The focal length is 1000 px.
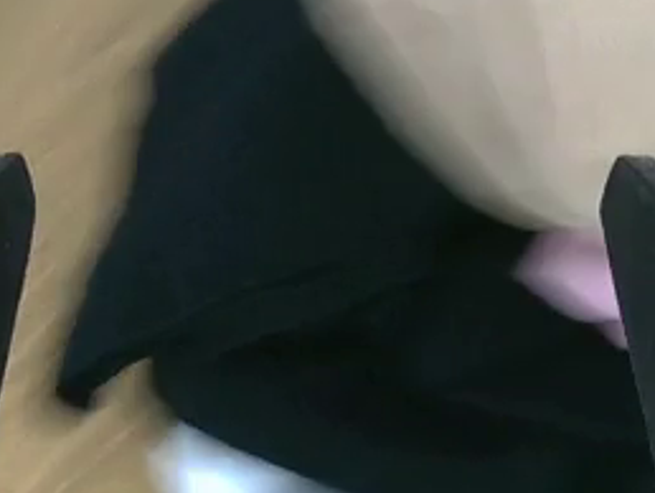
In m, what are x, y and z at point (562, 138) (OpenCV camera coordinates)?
(0.073, -0.035, 0.310)

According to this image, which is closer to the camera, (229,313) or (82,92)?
(229,313)

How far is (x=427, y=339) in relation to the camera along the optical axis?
33.0 centimetres

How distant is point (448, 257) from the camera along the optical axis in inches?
12.92

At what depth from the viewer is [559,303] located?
31.5 centimetres

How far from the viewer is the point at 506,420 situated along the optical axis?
12.95 inches

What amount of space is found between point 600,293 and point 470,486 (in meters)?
0.07

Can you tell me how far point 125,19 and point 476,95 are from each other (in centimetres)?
22.9

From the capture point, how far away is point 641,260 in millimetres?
134

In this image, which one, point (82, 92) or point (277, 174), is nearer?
point (277, 174)

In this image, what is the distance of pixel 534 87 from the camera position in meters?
0.31

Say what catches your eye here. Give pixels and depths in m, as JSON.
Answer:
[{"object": "black shirt", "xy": [328, 260], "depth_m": 0.332}]

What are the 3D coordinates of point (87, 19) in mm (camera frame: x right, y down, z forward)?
(-120, -116, 489)

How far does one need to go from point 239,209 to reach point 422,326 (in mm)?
74

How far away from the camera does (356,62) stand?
336 millimetres

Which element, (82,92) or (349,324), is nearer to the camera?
(349,324)

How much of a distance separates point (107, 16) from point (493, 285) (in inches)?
10.31

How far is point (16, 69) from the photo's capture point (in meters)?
0.50
